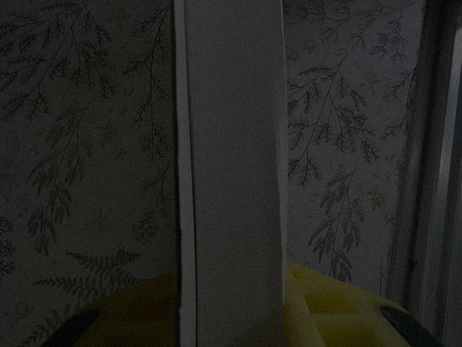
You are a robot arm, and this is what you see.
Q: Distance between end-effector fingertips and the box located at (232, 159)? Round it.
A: 0.05m
